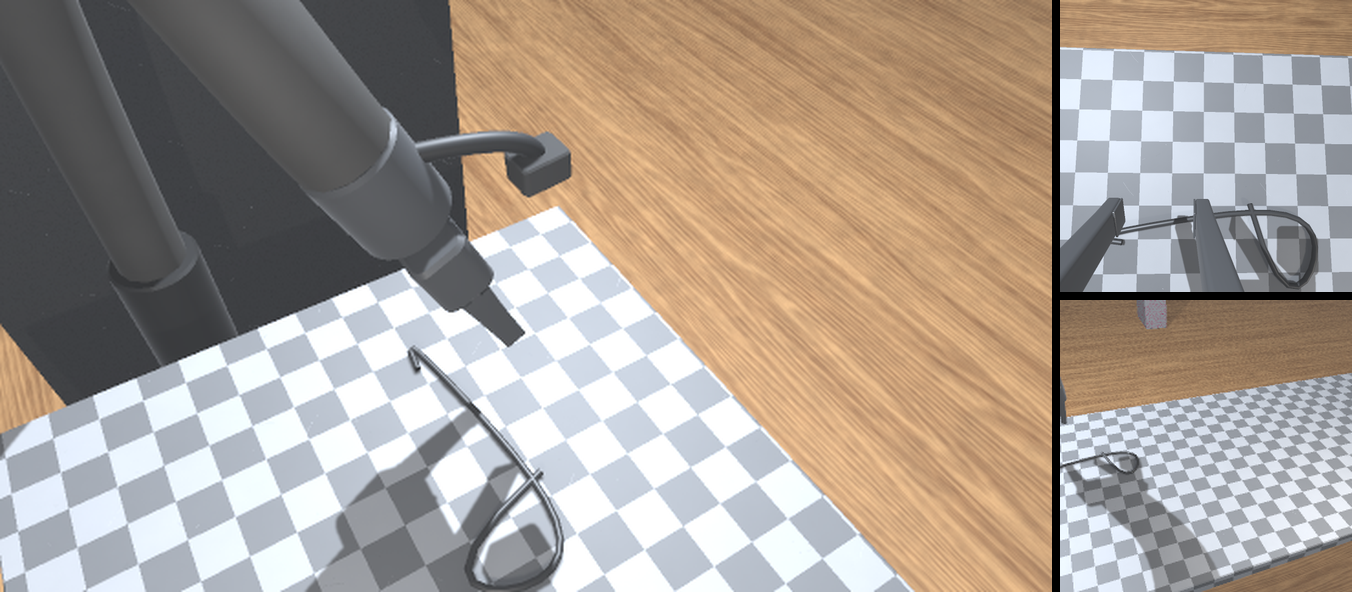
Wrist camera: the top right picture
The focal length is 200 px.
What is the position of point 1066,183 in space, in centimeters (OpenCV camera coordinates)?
(-16.4, 4.4, 21.9)

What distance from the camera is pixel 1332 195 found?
0.257 metres

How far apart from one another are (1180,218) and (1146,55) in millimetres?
206

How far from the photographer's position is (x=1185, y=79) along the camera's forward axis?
249 millimetres

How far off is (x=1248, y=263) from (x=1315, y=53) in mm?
1341

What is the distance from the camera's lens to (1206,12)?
1170mm

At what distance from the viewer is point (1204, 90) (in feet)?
0.821

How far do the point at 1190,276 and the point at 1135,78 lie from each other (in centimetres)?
24.6

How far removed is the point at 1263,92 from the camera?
260 mm

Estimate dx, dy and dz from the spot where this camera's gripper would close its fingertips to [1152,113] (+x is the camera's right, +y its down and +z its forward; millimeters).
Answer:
(-34, -84, 107)

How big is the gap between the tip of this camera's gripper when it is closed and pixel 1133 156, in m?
0.118

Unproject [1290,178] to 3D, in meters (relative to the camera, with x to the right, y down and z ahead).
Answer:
(0.103, 0.040, 0.253)

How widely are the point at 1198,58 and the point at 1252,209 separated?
0.198 metres

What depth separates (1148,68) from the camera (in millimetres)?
244

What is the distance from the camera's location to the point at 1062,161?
22.1cm

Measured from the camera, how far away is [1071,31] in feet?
3.482

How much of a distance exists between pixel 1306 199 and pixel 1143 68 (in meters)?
0.259

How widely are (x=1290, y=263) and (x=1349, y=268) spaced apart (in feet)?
0.233

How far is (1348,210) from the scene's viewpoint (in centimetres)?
25.8

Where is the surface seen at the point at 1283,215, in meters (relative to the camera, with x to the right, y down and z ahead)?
(0.089, 0.082, 0.241)
